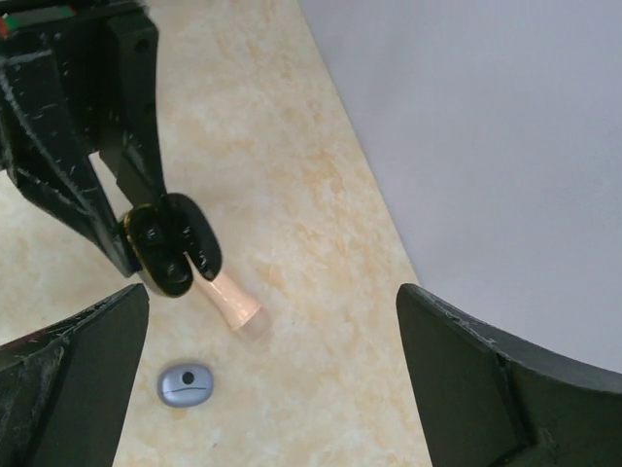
Can you tell me whether the surface at (410, 182) or the surface at (208, 341) is closer to the camera?
Answer:
the surface at (208, 341)
Does the surface at (535, 125) sit beyond the 73 cm mark from the camera?
Answer:
no
In the actual world, the surface at (324, 256) is how far from the surface at (535, 125), in centimetres?
Answer:
31.8 cm
What margin of depth does the surface at (324, 256) have over the surface at (572, 145), in centimetres?
Answer:
16.0 cm
